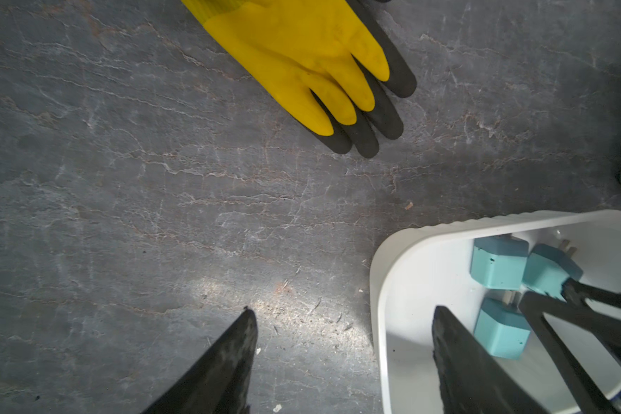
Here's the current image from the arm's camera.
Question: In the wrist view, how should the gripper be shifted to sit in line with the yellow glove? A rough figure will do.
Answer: left 3 centimetres / up 11 centimetres

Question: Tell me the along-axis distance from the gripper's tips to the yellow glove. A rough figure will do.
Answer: 14 centimetres

